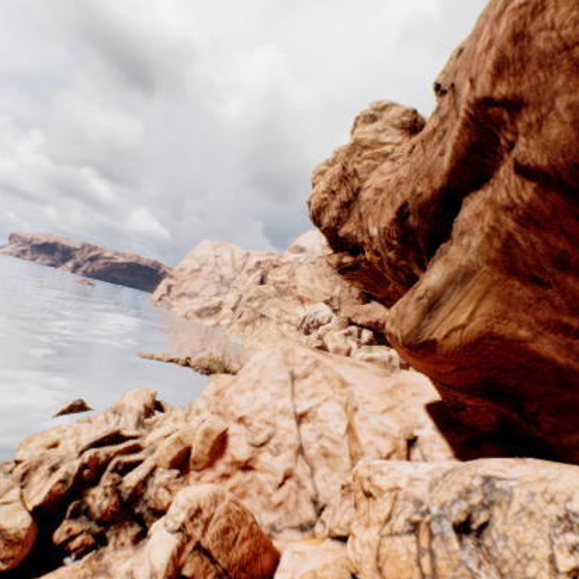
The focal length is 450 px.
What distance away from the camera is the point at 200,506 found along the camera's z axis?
13.7m

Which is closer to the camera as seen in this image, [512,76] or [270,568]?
[512,76]

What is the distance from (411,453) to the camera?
15566mm

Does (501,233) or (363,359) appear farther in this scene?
(363,359)

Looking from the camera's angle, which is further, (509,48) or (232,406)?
(232,406)

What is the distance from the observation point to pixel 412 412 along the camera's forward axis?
54.9 ft

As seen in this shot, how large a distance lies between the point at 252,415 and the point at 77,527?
8.21 metres

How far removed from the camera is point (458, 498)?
36.2 feet

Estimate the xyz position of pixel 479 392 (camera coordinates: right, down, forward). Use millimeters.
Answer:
(5322, 2945, 13143)

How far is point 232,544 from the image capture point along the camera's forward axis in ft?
44.8

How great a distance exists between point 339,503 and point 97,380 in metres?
36.2

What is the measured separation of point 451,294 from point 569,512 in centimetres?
525

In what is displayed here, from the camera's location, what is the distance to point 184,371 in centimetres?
5956

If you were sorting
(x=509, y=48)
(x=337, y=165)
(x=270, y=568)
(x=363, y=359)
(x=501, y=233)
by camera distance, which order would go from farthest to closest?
(x=363, y=359)
(x=337, y=165)
(x=270, y=568)
(x=501, y=233)
(x=509, y=48)

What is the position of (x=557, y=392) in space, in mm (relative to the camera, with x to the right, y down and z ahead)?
(5943, 2335, 10552)

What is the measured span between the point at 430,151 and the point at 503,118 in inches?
218

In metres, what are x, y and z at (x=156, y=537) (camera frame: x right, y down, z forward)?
(-4.10, 7.60, 13.27)

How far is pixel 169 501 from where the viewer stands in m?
18.1

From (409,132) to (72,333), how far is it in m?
54.7

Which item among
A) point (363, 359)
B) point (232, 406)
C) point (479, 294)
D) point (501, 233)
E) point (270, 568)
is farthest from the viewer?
point (363, 359)

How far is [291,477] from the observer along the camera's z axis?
18.1 m

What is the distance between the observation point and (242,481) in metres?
18.8

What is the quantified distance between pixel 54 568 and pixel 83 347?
150 ft
